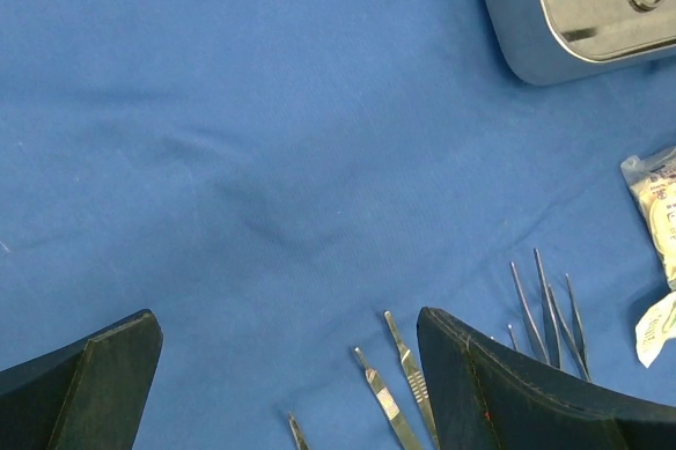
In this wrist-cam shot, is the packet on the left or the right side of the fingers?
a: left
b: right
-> b
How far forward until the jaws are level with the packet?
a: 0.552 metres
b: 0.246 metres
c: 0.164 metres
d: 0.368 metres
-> c
